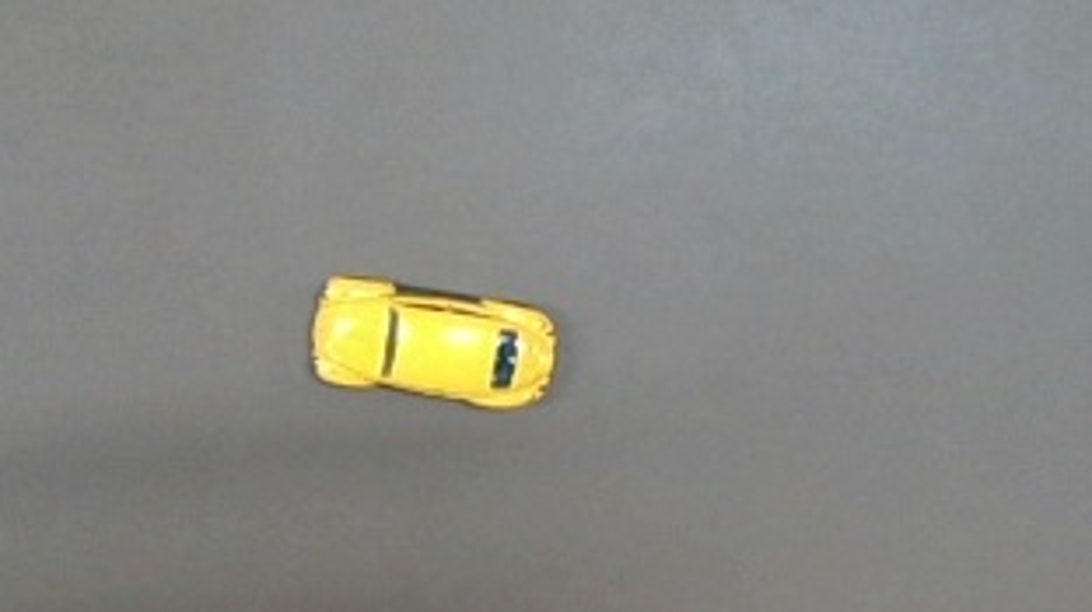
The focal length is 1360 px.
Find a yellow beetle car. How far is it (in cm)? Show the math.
Location: (442, 344)
Endpoints: (312, 325), (555, 362)
Apparent span = sqrt((555 - 312)**2 + (362 - 325)**2) = 246 px
True span ~ 10.5 cm
Distance from the camera = focal length * true span / apparent span = 1360 * 10.5 / 246 = 58.0 cm
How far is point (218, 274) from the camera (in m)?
0.618
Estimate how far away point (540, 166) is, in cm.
60.4
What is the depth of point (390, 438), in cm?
62.7
